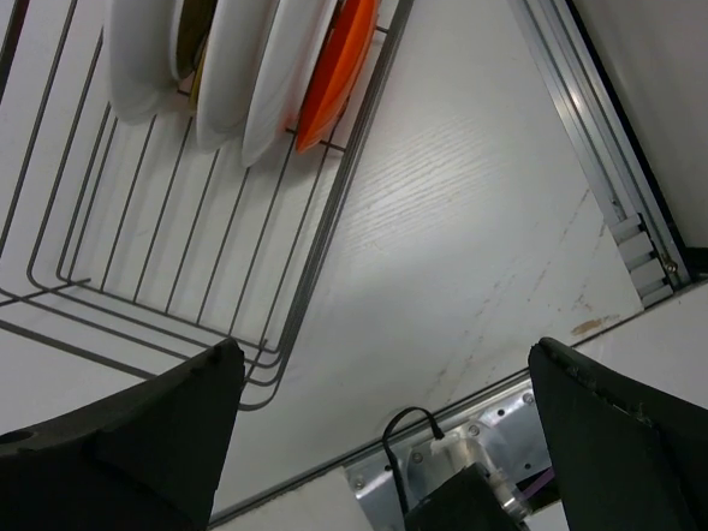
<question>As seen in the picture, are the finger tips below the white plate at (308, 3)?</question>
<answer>yes</answer>
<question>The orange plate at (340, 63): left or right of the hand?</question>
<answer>left</answer>
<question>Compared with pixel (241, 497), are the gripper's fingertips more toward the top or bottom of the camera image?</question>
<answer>top</answer>
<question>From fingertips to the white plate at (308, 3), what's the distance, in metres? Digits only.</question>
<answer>0.188</answer>
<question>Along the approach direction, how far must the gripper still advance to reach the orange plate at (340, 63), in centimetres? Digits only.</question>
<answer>20.3</answer>
